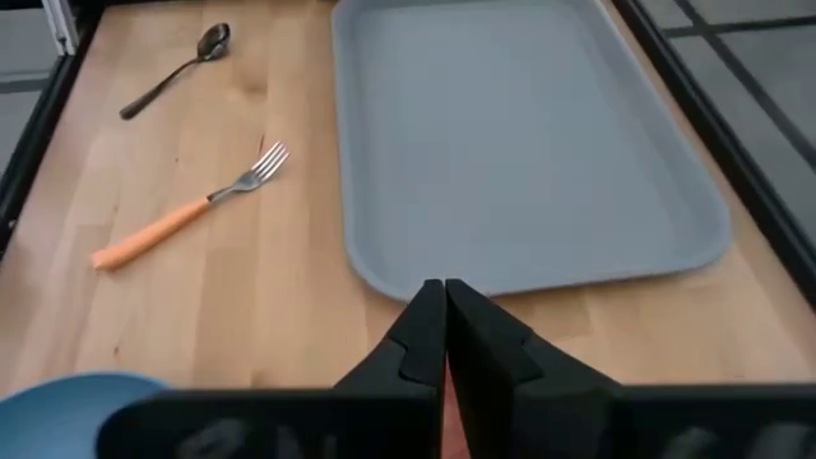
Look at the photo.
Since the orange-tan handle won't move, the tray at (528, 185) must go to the left in the image to meet it.
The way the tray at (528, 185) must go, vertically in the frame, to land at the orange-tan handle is down.
